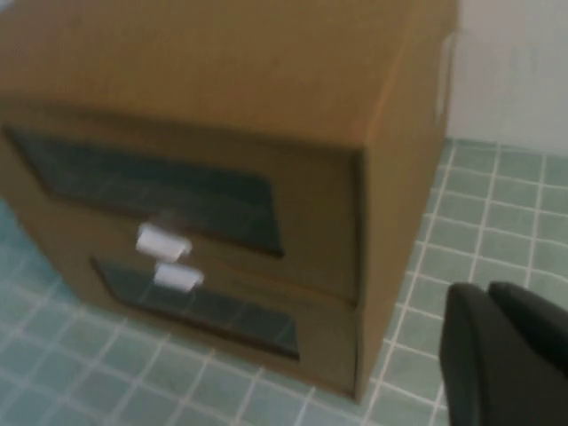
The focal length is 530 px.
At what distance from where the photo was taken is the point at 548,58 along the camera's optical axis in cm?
51.3

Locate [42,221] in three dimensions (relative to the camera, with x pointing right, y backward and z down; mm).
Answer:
(-192, -443, 2)

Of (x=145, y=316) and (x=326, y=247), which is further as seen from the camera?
(x=145, y=316)

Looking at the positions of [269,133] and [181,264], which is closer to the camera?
[269,133]

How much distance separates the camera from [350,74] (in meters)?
0.284

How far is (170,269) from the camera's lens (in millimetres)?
407

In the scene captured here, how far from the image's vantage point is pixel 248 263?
356mm

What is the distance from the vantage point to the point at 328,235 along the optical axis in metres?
0.296

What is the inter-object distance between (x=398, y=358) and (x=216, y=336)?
6.34 inches

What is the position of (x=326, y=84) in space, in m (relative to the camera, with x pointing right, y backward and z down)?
(0.026, -0.282, -0.071)

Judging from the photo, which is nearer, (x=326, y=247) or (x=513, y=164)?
(x=326, y=247)

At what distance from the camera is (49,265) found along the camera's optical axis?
599 mm

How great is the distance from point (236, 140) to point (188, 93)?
46 millimetres

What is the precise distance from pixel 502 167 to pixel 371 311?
13.30 inches

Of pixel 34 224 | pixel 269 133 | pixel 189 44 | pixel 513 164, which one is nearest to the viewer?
pixel 269 133

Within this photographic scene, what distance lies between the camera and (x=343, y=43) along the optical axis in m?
0.306

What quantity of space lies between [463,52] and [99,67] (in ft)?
1.220

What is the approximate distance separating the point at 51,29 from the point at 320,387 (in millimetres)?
342

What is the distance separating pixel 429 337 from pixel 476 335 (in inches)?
16.45

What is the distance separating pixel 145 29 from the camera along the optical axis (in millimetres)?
355

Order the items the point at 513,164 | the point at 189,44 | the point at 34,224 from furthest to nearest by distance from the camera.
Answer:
the point at 513,164 → the point at 34,224 → the point at 189,44

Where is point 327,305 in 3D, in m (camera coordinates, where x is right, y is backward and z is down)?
(0.032, -0.344, 0.056)

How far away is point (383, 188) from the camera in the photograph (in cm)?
30.7
